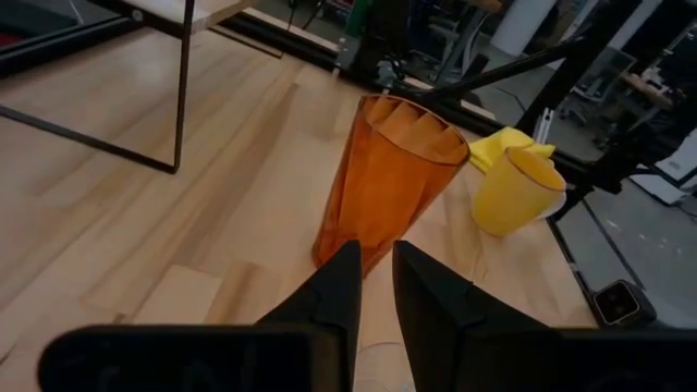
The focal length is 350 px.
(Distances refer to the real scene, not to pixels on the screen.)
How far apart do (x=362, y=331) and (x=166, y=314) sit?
15.4cm

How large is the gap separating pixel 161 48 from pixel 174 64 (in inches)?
2.11

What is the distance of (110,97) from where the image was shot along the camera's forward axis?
409 mm

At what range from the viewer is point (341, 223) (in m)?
0.286

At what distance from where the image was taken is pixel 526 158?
1.558 ft

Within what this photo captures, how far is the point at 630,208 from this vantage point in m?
2.992

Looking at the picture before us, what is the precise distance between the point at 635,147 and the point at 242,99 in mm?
784

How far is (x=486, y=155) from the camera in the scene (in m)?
0.630

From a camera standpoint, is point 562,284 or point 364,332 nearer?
point 364,332

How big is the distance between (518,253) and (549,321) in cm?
10.5

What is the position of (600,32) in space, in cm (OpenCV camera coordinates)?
(43.7, -29.2, 61.1)

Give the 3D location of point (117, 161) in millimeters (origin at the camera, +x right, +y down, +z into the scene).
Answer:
(-228, -36, 340)

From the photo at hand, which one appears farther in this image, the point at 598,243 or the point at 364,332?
the point at 598,243

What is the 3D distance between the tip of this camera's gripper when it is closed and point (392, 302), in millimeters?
244

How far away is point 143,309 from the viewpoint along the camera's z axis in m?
0.250

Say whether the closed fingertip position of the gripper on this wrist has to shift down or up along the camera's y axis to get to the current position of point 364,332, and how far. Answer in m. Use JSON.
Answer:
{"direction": "down", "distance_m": 0.095}

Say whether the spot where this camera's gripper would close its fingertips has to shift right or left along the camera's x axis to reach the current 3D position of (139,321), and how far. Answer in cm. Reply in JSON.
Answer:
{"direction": "left", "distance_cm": 15.7}

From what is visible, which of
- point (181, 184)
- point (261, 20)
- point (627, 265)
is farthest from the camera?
point (627, 265)

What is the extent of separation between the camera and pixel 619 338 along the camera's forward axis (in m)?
0.035

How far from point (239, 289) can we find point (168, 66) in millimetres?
382

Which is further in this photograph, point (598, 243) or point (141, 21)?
point (598, 243)

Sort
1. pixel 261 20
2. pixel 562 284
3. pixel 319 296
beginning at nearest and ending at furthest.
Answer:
1. pixel 319 296
2. pixel 562 284
3. pixel 261 20

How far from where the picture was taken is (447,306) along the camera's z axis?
0.065 m

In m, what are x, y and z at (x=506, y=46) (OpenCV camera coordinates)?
(2.104, -2.064, 4.726)

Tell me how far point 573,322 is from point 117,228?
49.1 centimetres

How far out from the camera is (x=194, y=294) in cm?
27.3

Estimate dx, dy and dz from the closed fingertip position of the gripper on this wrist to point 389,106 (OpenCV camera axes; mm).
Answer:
(21, -94, 176)
